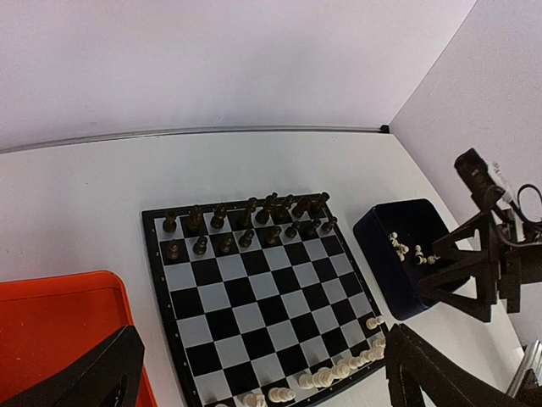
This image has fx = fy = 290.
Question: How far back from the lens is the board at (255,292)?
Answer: 0.329 m

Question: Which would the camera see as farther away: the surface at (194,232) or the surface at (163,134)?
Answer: the surface at (163,134)

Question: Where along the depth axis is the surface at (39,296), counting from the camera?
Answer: 0.241 m

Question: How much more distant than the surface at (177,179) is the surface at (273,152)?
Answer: 0.109 m

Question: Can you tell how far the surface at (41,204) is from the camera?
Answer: 0.307 m

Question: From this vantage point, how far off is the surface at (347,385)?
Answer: 0.289 m

